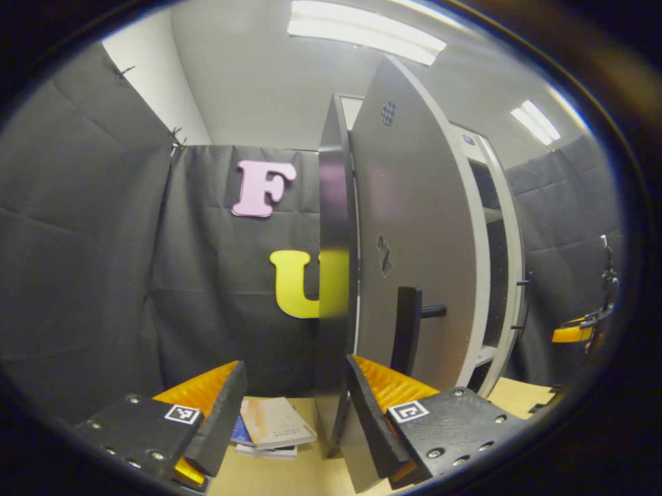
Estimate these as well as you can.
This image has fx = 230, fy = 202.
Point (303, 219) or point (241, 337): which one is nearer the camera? point (241, 337)
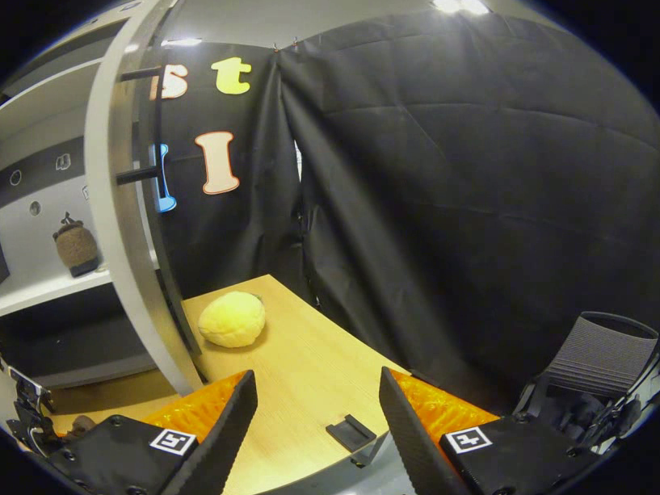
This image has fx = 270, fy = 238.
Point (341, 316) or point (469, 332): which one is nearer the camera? point (469, 332)
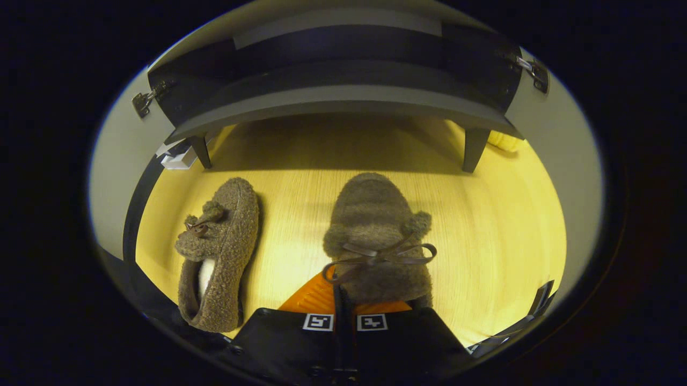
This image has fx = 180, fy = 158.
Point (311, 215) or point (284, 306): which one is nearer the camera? point (284, 306)
